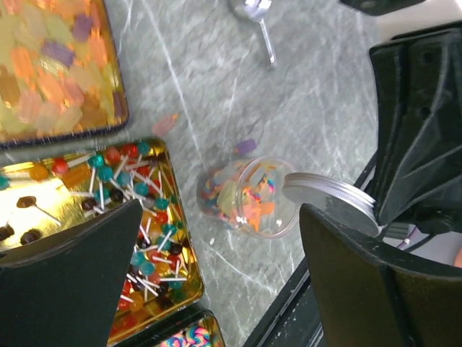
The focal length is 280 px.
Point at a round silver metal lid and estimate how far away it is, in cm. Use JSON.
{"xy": [329, 196], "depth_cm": 20.7}
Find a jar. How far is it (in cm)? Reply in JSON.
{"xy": [245, 199], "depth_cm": 29.6}
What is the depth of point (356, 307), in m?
0.081
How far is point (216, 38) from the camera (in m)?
0.365
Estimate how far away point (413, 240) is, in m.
0.565
